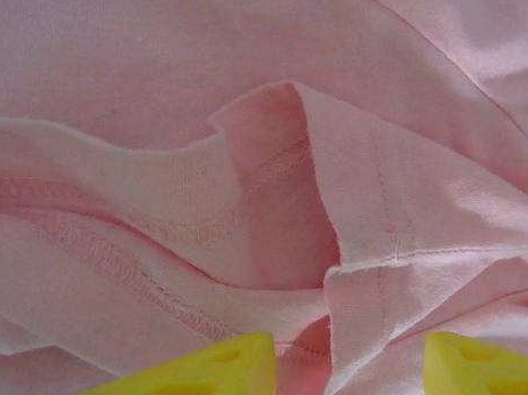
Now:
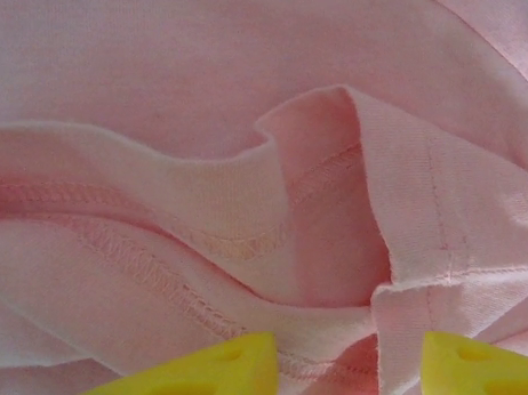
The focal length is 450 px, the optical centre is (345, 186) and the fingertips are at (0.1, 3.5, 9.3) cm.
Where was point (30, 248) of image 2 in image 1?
out of view
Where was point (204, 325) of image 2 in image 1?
[163, 310]
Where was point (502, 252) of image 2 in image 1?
[445, 234]
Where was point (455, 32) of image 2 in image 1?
[396, 30]
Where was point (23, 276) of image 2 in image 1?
out of view
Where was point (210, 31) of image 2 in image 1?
[163, 31]
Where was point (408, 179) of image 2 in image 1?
[355, 168]
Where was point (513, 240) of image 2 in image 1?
[456, 222]
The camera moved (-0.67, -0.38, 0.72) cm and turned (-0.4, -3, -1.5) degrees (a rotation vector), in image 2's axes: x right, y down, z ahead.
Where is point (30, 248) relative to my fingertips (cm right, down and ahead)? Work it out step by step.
Same point in image 1: out of view, so can't triangulate
Depth by eye: about 9.7 cm
Right of the camera = (x - centre x) * depth / focal length = (30 - 345) * 9.7 / 450 = -6.8 cm
Down from the camera = (y - centre y) * depth / focal length = (248 - 186) * 9.7 / 450 = 1.3 cm
From the fingertips = (right, down, depth) - fingertips = (-6.8, 1.3, 9.7) - (0.1, 3.5, 9.3) = (-6.9, -2.2, 0.4) cm
Is that point where the fingertips would close? no
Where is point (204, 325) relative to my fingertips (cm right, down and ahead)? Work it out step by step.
Same point in image 1: (163, 310)
Lens distortion: small
With the camera's turn undone = (163, 310) rotated by (0.4, 3, 1.5) degrees = (187, 300)
Parallax in y = 300 - 325 = -25 px
Pixels from centre = 300 - 186 = 114 px
Depth = (focal length * move down - pixels from centre * move ahead) / parallax = (450 * (-0.38) - 114 * 0.72) / (-25) = (-171 - 82.08) / (-25) = -253.08 / (-25) = 10.1 cm
Right of the camera = (x - centre x) * depth / focal length = (204 - 345) * 10.1 / 450 = -3.2 cm
Down from the camera = (y - centre y) * depth / focal length = (325 - 186) * 10.1 / 450 = 3.1 cm
From the fingertips = (right, down, depth) - fingertips = (-3.2, 3.1, 10.1) - (0.1, 3.5, 9.3) = (-3.3, -0.4, 0.8) cm
Is that point where the fingertips would close? maybe
